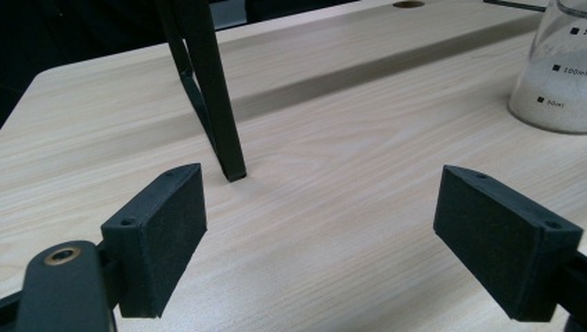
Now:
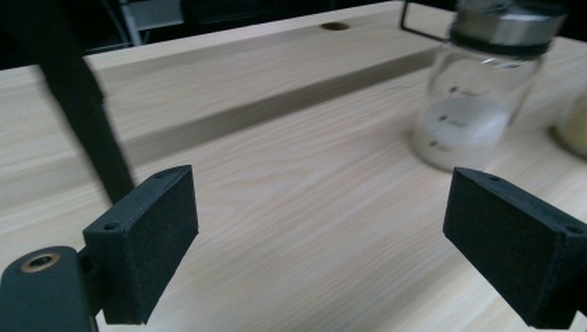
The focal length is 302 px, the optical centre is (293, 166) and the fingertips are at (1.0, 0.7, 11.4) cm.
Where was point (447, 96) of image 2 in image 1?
[557, 52]
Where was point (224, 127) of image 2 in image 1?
[307, 93]
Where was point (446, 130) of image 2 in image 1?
[558, 83]
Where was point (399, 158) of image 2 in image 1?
[495, 119]
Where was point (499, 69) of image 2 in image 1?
out of view
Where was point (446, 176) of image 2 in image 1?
[556, 136]
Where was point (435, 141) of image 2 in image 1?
[543, 97]
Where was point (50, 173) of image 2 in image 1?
[154, 131]
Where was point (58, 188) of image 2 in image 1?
[162, 141]
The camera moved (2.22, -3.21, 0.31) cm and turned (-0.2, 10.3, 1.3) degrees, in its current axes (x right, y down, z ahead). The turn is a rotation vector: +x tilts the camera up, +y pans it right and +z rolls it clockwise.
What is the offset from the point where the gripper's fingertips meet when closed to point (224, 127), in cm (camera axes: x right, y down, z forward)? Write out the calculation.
Same point in image 1: (307, 93)
Lens distortion: small
With the camera's turn undone = (307, 93) rotated by (0.2, -10.3, -1.3) degrees = (251, 92)
Parallax in y = 92 − 127 = -35 px
Pixels from centre = 92 − 166 = -74 px
Depth = (focal length × move down − pixels from centre × move ahead) ÷ parallax = (302 × (-3.21) − (-74) × 0.31) ÷ (-35) = (-969.42 − (-22.94)) ÷ (-35) = -946.48 ÷ (-35) = 27.0 cm
Right of the camera = (x − centre x) × depth ÷ focal length = (224 − 293) × 27.0 ÷ 302 = -6.2 cm
Down from the camera = (y − centre y) × depth ÷ focal length = (127 − 166) × 27.0 ÷ 302 = -3.5 cm
From the fingertips = (right, down, depth) − fingertips = (-6.2, -3.5, 27.0) − (1.0, 0.7, 11.4) = (-7.2, -4.2, 15.6) cm
Between the fingers? no
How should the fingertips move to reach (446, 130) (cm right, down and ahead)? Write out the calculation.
Same point in image 1: (558, 83)
Lens distortion: small
With the camera's turn undone = (558, 83) rotated by (0.2, -10.3, -1.3) degrees = (473, 87)
Parallax in y = 87 − 130 = -43 px
Pixels from centre = 87 − 166 = -79 px
Depth = (focal length × move down − pixels from centre × move ahead) ÷ parallax = (302 × (-3.21) − (-79) × 0.31) ÷ (-43) = (-969.42 − (-24.49)) ÷ (-43) = -944.93 ÷ (-43) = 22.0 cm
Right of the camera = (x − centre x) × depth ÷ focal length = (446 − 293) × 22.0 ÷ 302 = 11.1 cm
Down from the camera = (y − centre y) × depth ÷ focal length = (130 − 166) × 22.0 ÷ 302 = -2.6 cm
From the fingertips = (right, down, depth) − fingertips = (11.1, -2.6, 22.0) − (1.0, 0.7, 11.4) = (10.1, -3.3, 10.6) cm
Between the fingers? no
